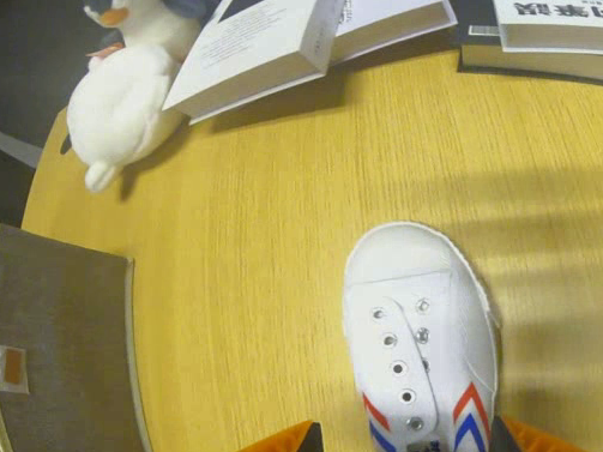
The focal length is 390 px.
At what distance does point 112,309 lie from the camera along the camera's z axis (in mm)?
361

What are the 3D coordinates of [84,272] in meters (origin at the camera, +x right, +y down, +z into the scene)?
(-0.216, 0.042, 0.342)

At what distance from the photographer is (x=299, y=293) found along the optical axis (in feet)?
0.965

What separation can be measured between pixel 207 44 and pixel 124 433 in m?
0.441

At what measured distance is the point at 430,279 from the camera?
19.6 cm

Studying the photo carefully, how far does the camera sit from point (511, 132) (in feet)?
0.851

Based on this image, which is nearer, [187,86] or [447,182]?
[447,182]

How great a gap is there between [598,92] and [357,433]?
0.358 meters

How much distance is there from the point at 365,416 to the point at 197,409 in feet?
0.511

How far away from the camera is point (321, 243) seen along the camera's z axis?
29.9cm

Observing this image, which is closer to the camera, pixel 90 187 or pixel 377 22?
pixel 377 22

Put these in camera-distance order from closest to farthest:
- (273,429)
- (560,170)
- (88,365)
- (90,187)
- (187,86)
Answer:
(560,170)
(273,429)
(88,365)
(187,86)
(90,187)

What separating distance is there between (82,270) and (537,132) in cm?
41.6

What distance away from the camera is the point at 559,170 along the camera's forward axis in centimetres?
23.2

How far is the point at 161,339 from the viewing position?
34.9cm

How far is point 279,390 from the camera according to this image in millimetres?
273

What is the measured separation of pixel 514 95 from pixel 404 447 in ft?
0.985

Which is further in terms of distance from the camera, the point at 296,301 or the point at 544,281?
the point at 296,301

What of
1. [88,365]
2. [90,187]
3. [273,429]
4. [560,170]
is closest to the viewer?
[560,170]

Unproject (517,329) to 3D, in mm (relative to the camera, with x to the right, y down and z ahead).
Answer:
(134, 73, 211)

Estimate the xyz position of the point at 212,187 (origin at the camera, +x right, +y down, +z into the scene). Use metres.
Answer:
(-0.088, -0.044, 0.381)

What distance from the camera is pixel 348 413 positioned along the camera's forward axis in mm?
244

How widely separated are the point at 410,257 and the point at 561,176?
0.451ft
